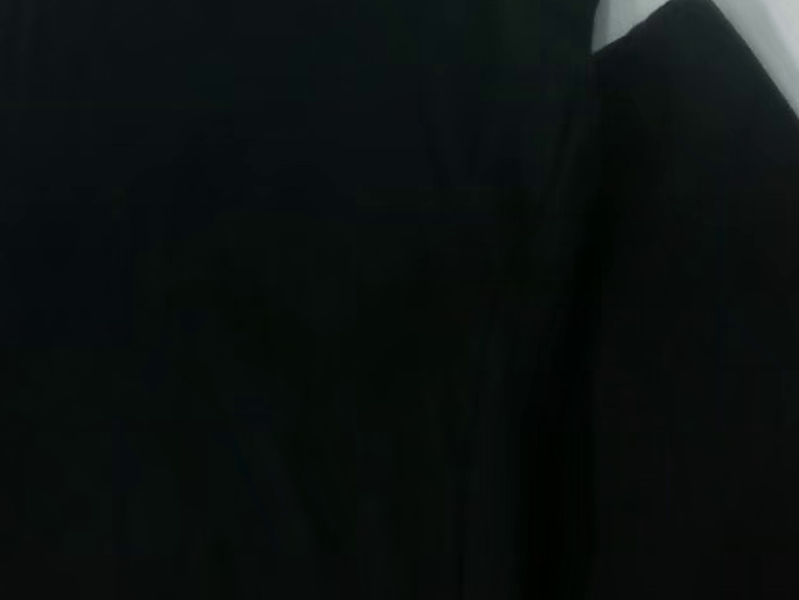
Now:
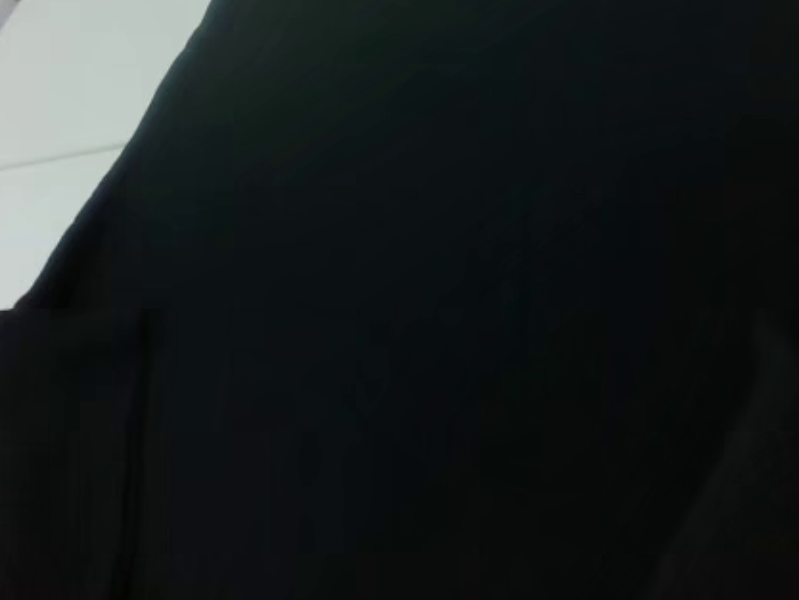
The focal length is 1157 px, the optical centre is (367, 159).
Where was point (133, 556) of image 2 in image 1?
out of view
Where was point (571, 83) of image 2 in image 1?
[3, 106]
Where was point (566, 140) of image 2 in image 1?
[2, 160]
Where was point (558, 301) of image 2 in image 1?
[3, 307]
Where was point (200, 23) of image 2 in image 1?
out of view
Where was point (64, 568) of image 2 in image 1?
out of view
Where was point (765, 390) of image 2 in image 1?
[144, 334]
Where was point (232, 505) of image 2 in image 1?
out of view
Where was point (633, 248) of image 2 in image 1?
[53, 242]
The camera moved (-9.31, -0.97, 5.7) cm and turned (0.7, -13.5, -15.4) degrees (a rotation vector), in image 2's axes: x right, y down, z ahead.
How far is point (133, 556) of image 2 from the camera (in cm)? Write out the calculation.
In image 1: out of view, so can't triangulate
Estimated depth: about 39.2 cm
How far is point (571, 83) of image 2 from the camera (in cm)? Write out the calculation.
In image 1: (3, 106)
Lens distortion: small
Corrected for the turn = (3, 106) rotated by (-0.7, 13.5, 15.4) degrees = (308, 67)
Shift in x = 308 - 571 = -263 px
Pixels from centre = 308 - 367 = -59 px
Depth = (focal length * move right - pixels from centre * move ahead) / shift = (1157 * (-9.31) - (-59) * 5.7) / (-263) = (-10771.67 - (-336.3)) / (-263) = -10435.37 / (-263) = 39.7 cm
